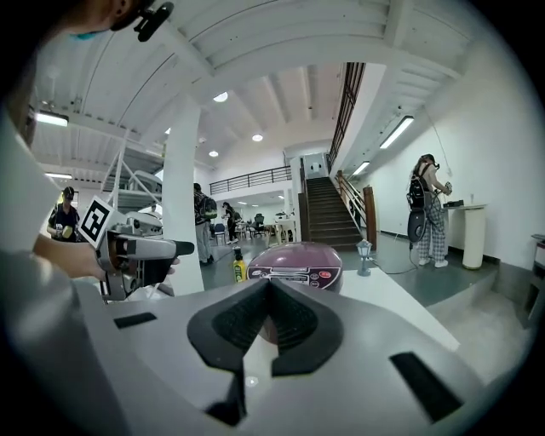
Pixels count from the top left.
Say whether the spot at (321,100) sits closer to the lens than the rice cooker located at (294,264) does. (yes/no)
No
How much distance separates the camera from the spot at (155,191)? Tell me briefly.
Approximately 1.07 metres.
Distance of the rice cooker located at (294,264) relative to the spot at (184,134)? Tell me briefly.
My estimate is 1.63 metres.
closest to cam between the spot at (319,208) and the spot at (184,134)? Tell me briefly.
It looks like the spot at (184,134) is nearer.
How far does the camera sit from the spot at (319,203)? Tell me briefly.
Roughly 4.29 metres from the viewpoint.
